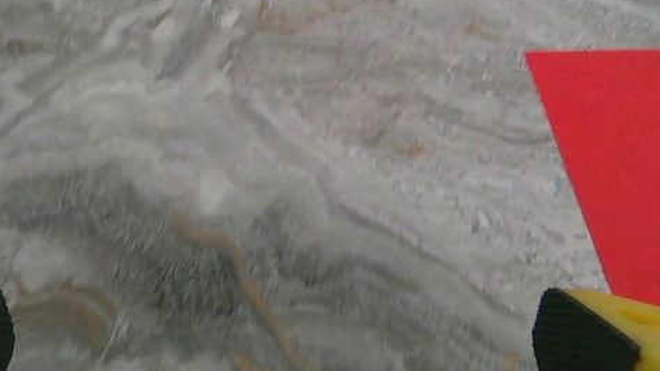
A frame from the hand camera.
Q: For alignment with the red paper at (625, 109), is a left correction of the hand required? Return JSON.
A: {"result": false}
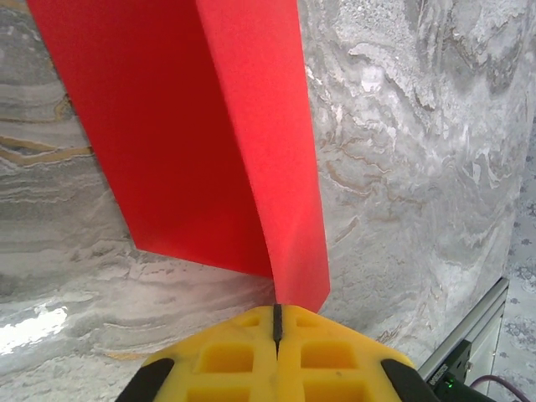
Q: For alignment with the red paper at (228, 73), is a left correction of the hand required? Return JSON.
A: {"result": true}
